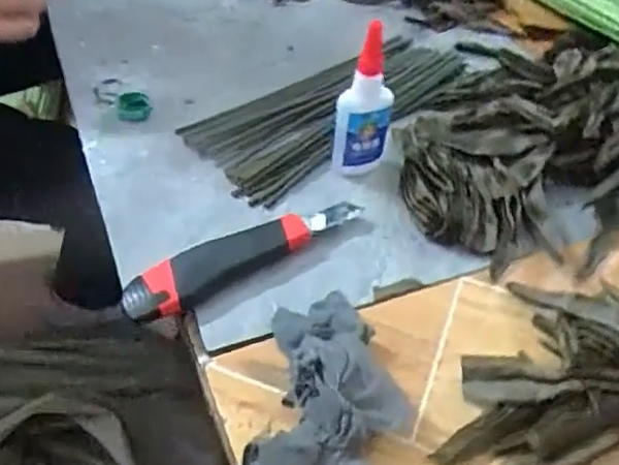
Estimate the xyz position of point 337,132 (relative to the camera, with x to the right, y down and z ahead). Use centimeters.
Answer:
(2.3, -8.0, 51.9)

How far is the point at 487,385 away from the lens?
40.0cm

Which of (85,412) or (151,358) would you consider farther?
(151,358)

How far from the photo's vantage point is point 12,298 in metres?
1.243

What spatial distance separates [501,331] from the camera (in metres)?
0.442

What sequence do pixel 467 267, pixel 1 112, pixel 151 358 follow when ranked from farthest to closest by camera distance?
pixel 151 358 → pixel 1 112 → pixel 467 267

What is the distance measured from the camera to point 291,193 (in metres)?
0.515

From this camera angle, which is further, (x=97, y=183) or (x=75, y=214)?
(x=75, y=214)

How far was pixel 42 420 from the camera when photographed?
844mm

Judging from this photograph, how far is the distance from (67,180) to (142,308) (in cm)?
44.8

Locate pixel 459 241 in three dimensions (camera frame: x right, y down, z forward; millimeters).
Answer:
(114, 7, 489)

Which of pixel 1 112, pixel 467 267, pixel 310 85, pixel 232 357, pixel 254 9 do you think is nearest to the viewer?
pixel 232 357

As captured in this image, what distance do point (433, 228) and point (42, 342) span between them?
70.2cm

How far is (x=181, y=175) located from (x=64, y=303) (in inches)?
25.86

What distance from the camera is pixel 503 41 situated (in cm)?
69.4

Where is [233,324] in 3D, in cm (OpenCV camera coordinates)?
(-5.1, 6.3, 43.7)

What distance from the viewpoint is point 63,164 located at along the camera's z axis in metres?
0.816

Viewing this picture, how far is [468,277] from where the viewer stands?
47.4 cm

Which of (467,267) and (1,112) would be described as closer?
(467,267)

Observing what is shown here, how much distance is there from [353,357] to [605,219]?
252mm

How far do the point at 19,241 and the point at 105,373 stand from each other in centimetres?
54.7

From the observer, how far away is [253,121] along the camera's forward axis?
1.859ft

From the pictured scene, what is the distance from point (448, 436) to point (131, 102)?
1.294 feet
